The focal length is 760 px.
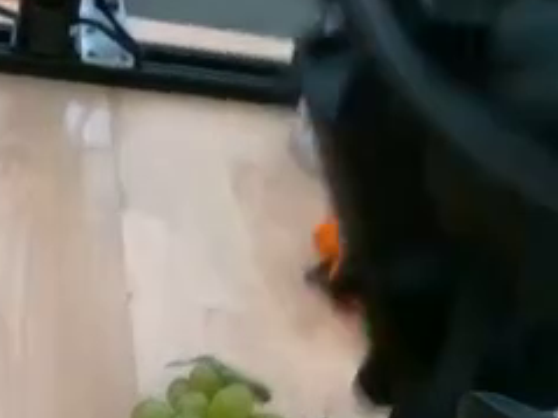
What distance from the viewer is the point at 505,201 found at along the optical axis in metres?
0.20

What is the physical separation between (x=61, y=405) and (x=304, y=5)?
11.639ft

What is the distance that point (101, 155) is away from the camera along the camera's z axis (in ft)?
1.97

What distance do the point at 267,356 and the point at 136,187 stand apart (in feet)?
0.61

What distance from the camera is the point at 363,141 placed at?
240 millimetres

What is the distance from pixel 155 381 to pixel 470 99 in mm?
265

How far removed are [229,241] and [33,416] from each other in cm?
22.1

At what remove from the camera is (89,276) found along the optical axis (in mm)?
473

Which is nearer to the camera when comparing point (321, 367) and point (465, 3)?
point (465, 3)

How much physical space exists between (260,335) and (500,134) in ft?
0.97

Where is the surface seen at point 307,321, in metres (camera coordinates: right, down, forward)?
(0.016, 0.073, 0.500)

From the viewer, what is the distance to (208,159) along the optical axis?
642mm

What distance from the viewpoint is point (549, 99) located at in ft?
0.65

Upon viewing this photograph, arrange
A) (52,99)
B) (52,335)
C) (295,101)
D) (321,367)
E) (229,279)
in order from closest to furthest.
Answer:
(52,335), (321,367), (229,279), (52,99), (295,101)

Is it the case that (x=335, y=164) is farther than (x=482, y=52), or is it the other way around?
(x=335, y=164)

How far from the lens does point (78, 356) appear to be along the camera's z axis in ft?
1.35

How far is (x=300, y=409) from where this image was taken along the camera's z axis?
16.94 inches

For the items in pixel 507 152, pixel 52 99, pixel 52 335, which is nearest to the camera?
pixel 507 152

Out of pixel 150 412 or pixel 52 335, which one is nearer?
pixel 150 412

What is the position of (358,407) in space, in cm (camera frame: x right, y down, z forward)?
(4.5, 11.5, 44.7)

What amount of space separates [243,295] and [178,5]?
303.4cm

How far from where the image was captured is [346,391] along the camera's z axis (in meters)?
0.46

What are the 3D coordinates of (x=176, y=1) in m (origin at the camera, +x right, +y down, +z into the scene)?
(-0.465, -0.908, 3.406)
